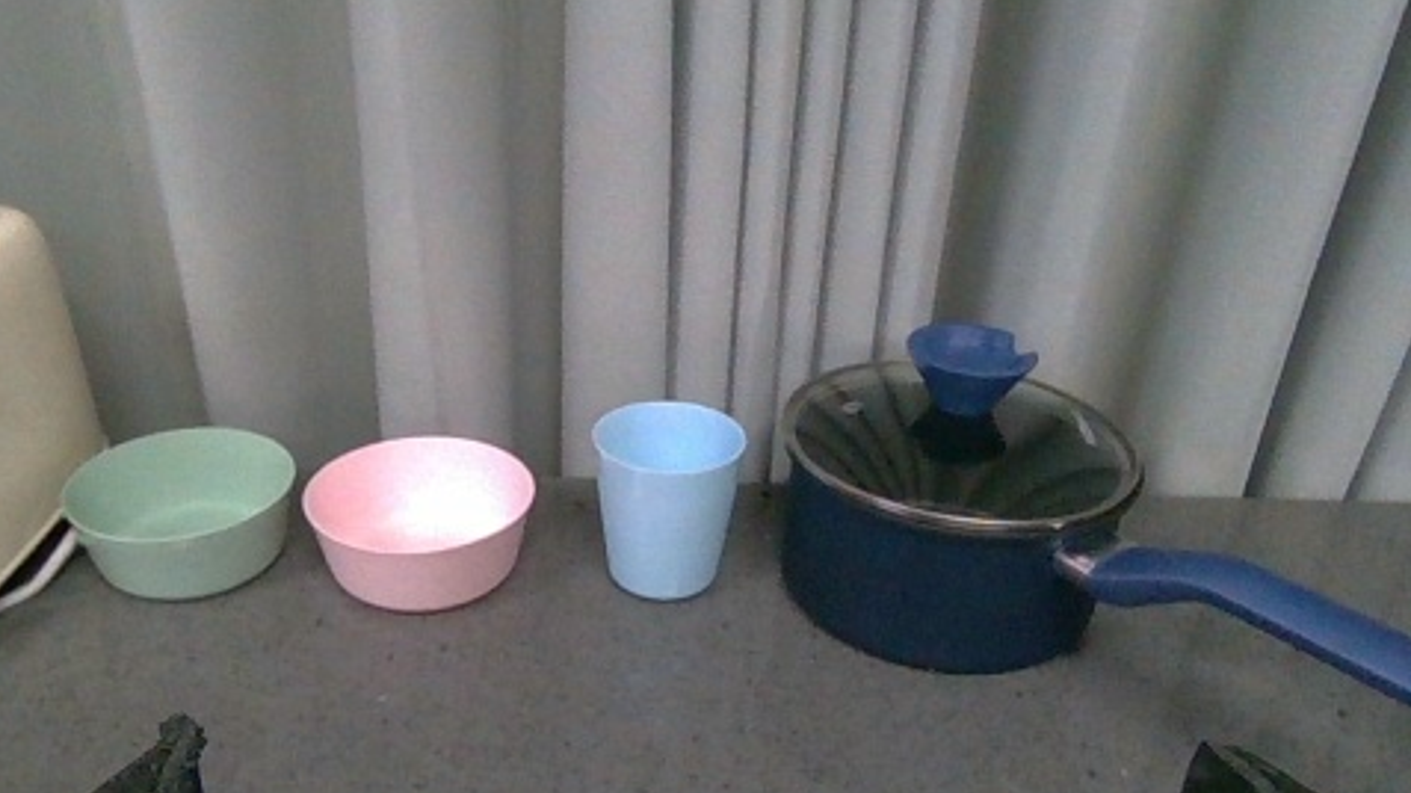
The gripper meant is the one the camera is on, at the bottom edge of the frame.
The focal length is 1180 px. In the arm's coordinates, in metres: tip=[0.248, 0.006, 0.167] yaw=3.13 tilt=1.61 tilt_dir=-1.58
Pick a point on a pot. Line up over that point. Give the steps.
Pot: pixel (959, 495)
Where the gripper would land: below the picture
Error right in the picture ≈ 0.152 m
Error up in the picture ≈ 0.384 m
Picture right, in the arm's axes = (cos(yaw), sin(yaw)) = (cos(3.13), sin(3.13)) = (-1.000, 0.012)
Picture up, in the arm's axes = (-sin(yaw), cos(yaw)) = (-0.012, -1.000)
Move = error right × picture right + error up × picture up = 0.152 × (-1.000, 0.012) + 0.384 × (-0.012, -1.000) = (-0.157, -0.382) m
Goal = tip + move = (0.248, 0.006) + (-0.157, -0.382) = (0.091, -0.376) m
Length of the move = √((-0.157)² + (-0.382)²) = 0.413 m
Lined up already (within 0.02 m)? 0.413 ≥ 0.02, so no
